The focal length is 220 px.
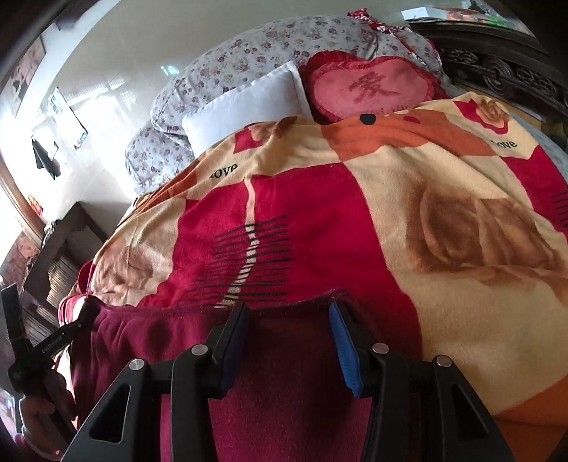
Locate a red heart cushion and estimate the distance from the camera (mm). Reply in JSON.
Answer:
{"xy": [369, 85], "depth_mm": 424}

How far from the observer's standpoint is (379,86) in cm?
41.0

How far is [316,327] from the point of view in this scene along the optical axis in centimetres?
11.6

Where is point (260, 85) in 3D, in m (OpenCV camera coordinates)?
(-0.072, -0.479, 0.492)

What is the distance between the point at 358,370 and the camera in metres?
0.068

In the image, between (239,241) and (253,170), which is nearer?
(239,241)

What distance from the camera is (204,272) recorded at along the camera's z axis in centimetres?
23.7

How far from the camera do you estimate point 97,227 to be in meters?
1.322

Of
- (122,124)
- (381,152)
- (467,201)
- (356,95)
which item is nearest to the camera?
(467,201)

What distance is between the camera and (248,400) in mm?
89

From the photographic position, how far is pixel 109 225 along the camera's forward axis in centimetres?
134.5

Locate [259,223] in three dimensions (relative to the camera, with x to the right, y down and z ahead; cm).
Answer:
(-2.9, -3.2, 24.6)

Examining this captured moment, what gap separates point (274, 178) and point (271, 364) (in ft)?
0.731

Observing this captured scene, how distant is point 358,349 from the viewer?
7.5 cm

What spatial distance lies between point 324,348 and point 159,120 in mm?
911

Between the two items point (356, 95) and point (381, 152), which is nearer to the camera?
point (381, 152)

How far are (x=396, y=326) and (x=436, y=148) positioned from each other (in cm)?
22.5

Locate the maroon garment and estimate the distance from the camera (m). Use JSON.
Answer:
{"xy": [284, 383], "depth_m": 0.092}

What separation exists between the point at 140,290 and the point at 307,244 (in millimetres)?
230
